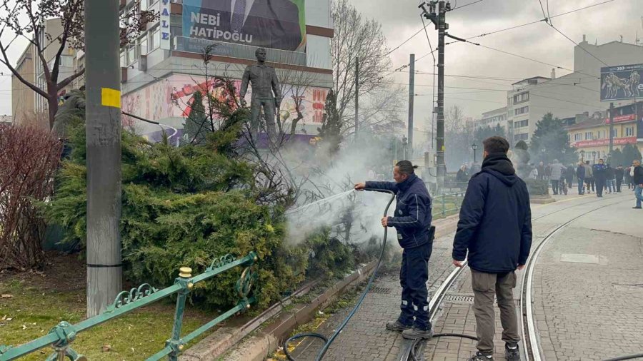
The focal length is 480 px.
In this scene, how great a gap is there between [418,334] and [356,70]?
22.7 m

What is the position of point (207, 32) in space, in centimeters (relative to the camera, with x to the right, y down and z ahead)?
(-655, -853, 2772)

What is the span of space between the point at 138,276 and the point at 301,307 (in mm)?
1708

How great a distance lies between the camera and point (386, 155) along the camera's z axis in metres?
18.6

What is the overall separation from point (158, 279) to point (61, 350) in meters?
2.41

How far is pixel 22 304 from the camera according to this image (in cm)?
476

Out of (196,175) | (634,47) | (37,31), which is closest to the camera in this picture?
(196,175)

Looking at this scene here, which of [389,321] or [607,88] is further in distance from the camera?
[607,88]

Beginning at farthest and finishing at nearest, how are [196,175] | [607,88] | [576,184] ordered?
[607,88]
[576,184]
[196,175]

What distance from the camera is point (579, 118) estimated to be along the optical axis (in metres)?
70.1

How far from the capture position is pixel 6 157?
533 cm

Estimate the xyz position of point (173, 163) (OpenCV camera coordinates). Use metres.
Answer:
(-1.59, -0.19, 5.20)

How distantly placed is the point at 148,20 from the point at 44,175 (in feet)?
24.3

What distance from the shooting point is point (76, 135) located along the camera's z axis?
5.53 metres

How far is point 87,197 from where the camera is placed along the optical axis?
443 cm

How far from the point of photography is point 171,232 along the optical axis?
15.1ft

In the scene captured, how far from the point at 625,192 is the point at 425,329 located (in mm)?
27522

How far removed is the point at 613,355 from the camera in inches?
170

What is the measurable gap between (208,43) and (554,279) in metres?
24.0

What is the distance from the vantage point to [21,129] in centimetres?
581

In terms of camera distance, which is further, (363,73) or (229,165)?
(363,73)

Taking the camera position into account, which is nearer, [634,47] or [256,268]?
[256,268]

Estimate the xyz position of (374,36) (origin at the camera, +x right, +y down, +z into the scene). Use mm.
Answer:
(3395, -9181, 30734)
